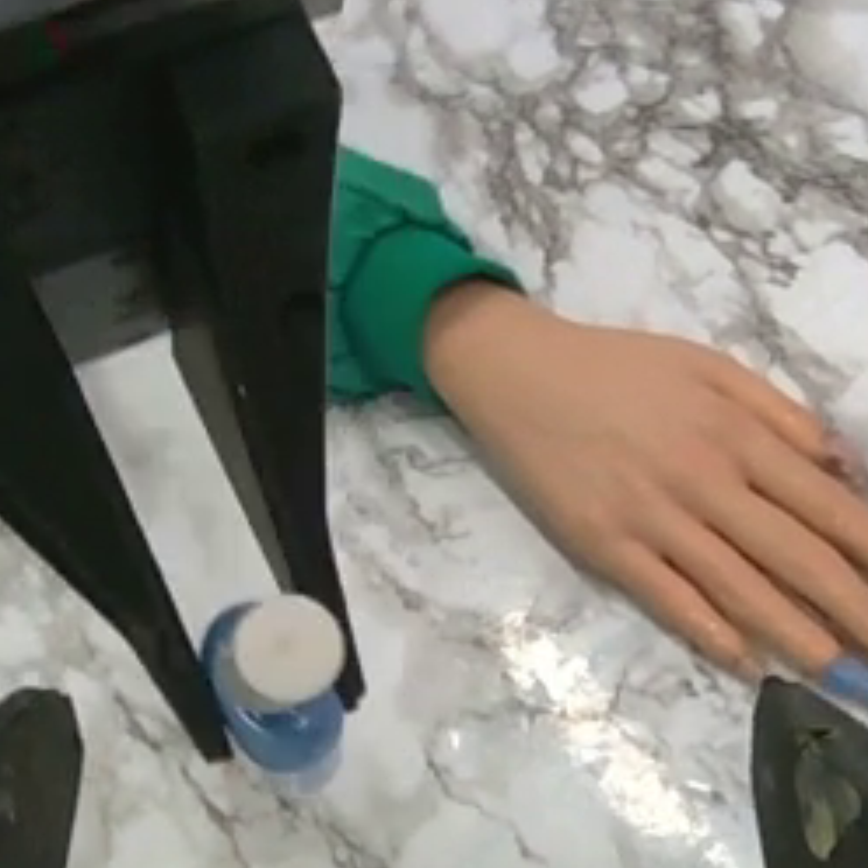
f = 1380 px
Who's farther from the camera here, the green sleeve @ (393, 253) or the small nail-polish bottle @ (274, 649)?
green sleeve
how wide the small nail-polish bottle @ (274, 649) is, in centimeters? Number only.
2.0
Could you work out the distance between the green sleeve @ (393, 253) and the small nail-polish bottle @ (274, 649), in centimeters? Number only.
27.9
